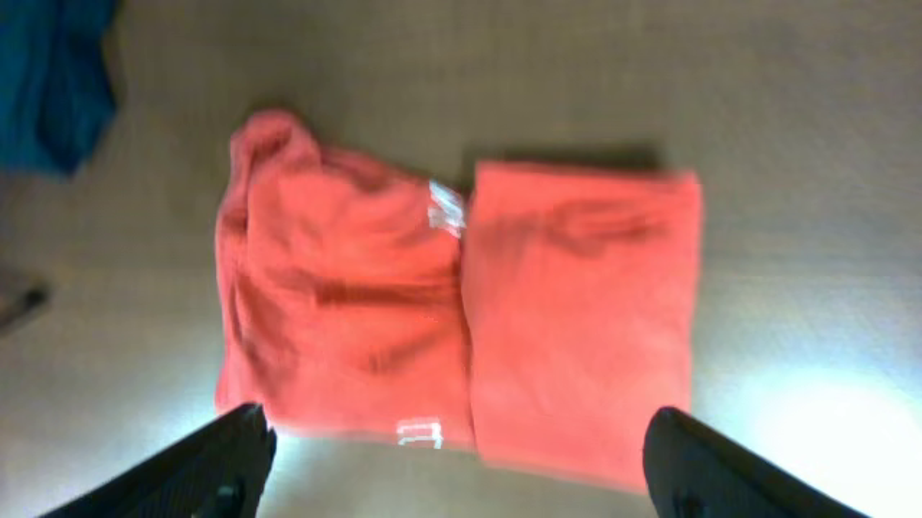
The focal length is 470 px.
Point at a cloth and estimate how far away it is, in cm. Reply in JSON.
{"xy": [347, 353], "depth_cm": 39.1}
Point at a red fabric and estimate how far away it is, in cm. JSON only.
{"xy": [581, 264], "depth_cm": 31.1}
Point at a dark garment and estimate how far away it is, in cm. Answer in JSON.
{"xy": [55, 94], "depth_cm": 41.9}
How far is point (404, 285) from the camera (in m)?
0.370
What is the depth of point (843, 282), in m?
0.306
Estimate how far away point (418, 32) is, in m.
0.364
